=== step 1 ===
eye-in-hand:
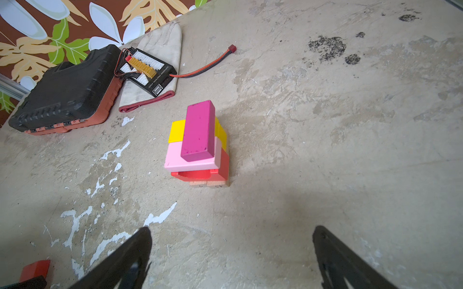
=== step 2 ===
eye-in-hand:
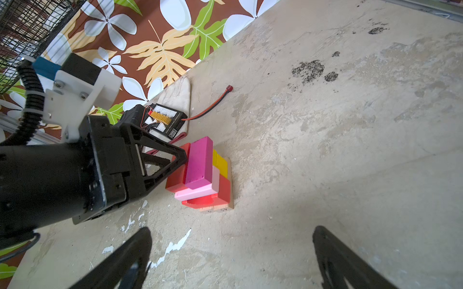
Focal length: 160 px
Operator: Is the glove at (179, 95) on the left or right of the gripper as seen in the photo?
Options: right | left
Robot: left
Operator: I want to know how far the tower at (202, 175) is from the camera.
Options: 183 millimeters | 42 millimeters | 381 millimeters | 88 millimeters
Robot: 183 millimeters
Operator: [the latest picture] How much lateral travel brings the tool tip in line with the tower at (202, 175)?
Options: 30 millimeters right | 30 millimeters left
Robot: 30 millimeters left
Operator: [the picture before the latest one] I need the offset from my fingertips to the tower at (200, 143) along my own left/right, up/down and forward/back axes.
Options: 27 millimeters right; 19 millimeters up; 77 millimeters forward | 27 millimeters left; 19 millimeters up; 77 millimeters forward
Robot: 27 millimeters left; 19 millimeters up; 77 millimeters forward
